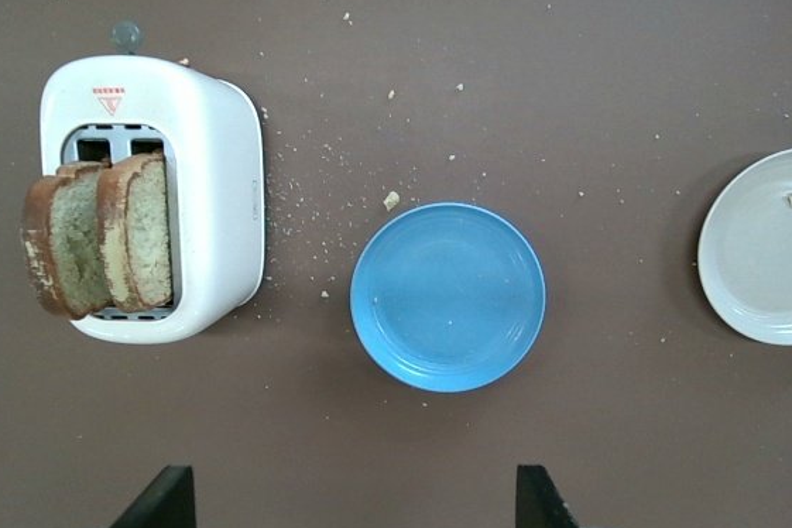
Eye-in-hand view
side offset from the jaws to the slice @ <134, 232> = Left: 16.0 cm
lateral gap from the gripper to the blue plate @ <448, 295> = Right: 6.9 cm
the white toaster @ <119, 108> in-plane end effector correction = Left: 19.0 cm, then up: 16.0 cm
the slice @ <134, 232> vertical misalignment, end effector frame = Up: 7.0 cm
